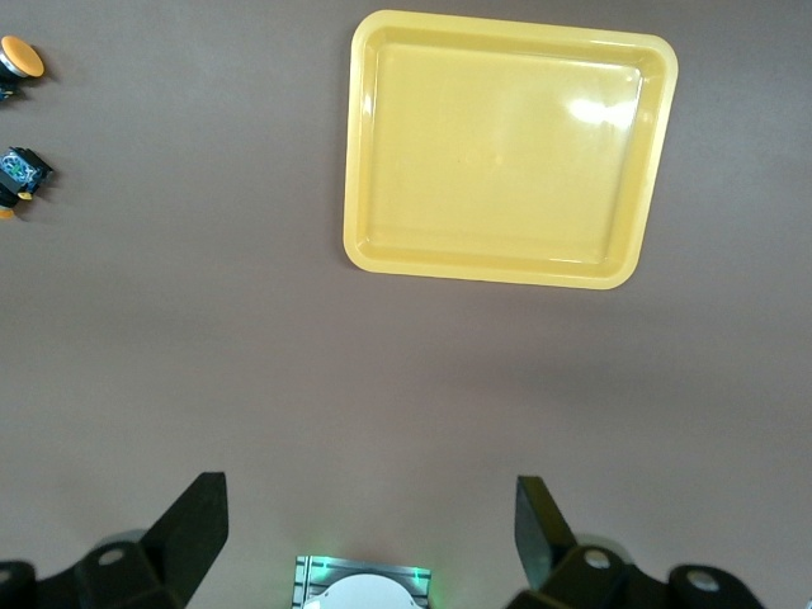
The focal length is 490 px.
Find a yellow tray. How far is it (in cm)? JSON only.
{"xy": [505, 140], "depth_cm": 54.2}
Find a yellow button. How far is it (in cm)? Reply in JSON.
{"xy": [27, 56], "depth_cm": 49.8}
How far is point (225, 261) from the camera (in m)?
0.578
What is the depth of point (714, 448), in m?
0.656
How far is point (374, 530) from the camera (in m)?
0.691
